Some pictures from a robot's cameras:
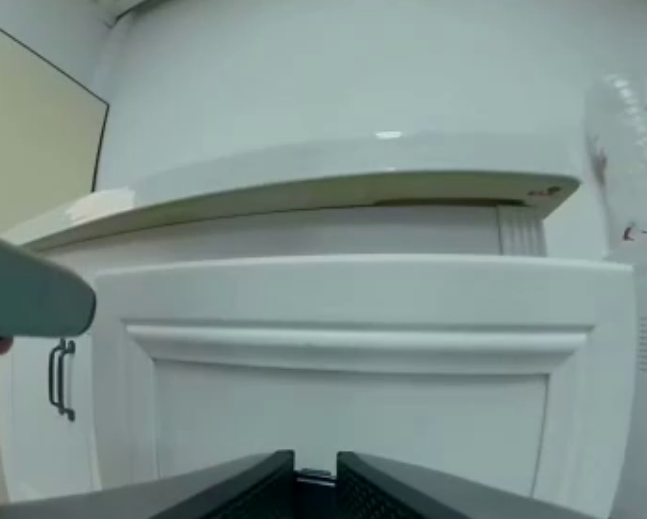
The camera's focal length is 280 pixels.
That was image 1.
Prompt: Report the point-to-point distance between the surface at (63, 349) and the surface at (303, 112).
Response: 94.9 cm

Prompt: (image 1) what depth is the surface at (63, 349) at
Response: 32.5 cm

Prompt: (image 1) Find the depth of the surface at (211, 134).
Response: 103.4 cm

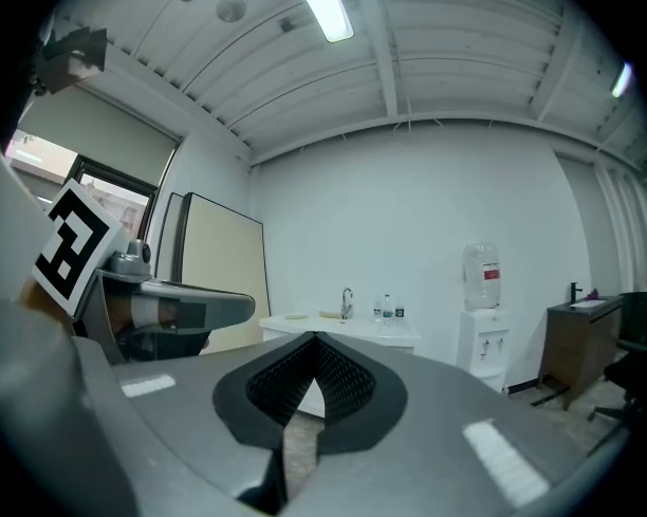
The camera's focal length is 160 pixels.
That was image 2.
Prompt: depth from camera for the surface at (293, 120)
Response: 154.1 cm

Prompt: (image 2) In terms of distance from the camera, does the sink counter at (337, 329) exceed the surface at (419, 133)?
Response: No

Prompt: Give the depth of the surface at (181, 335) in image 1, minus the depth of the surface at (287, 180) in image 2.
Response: -174.6 cm

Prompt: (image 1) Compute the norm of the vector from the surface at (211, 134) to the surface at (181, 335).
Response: 109.9 cm

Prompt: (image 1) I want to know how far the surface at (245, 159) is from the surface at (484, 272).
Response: 25.6 cm

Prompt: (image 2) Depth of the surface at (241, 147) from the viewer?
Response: 179.7 cm

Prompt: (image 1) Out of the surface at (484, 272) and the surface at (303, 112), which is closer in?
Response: The surface at (484, 272)

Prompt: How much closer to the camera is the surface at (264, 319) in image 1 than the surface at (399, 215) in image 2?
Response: 118.0 cm

